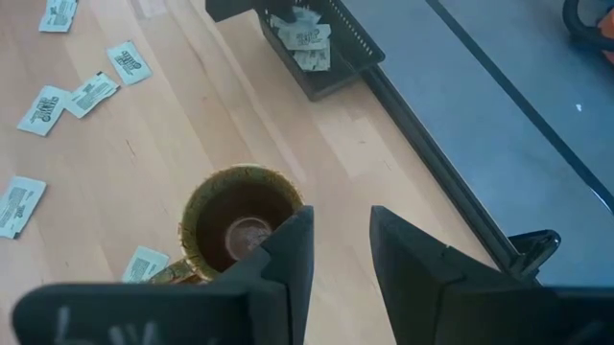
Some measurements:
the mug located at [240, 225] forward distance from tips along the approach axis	20 centimetres
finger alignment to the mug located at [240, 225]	8 centimetres to the left and 12 centimetres down
